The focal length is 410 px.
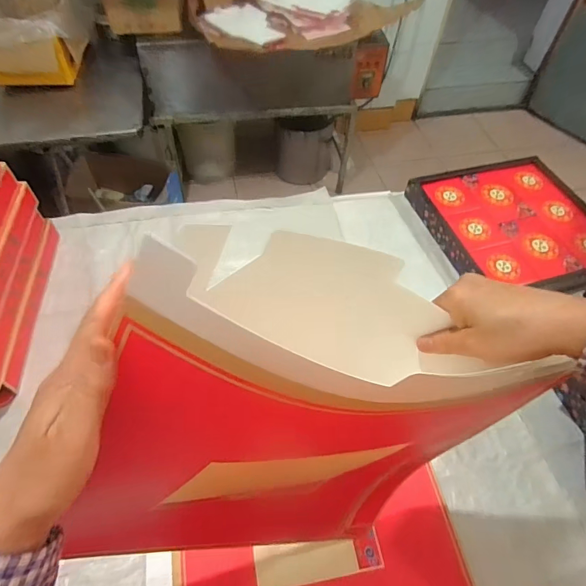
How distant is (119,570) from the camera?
64.3cm

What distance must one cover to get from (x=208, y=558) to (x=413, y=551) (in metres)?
0.338

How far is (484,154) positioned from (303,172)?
3.529 feet

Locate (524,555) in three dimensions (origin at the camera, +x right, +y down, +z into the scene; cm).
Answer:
(39.3, 44.8, 68.5)

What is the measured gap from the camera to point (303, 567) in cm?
65.4

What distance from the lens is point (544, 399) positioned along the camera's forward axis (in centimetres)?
83.2

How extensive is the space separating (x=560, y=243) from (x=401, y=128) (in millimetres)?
1465

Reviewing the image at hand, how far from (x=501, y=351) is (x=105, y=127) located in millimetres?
1948

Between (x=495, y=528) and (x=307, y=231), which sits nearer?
(x=495, y=528)

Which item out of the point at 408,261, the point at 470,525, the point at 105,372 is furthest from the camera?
the point at 408,261

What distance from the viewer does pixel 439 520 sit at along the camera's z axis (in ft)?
2.245

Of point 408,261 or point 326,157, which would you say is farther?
point 326,157

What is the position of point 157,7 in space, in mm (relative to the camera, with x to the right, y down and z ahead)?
(-465, -975, 1423)

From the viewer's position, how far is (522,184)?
3.793 ft

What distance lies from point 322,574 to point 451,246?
77.0cm

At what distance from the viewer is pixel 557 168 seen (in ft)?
7.641

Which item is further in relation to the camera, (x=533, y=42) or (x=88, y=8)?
(x=533, y=42)

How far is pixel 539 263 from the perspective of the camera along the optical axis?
0.998 metres

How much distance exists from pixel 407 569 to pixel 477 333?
53.6 centimetres

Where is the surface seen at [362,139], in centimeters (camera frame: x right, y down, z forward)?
(37.5, -82.2, 223.1)

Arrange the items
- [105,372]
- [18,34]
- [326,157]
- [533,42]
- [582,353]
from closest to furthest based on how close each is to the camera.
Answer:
1. [105,372]
2. [582,353]
3. [18,34]
4. [326,157]
5. [533,42]

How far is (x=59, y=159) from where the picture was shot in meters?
1.422

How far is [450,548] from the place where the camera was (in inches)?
26.06
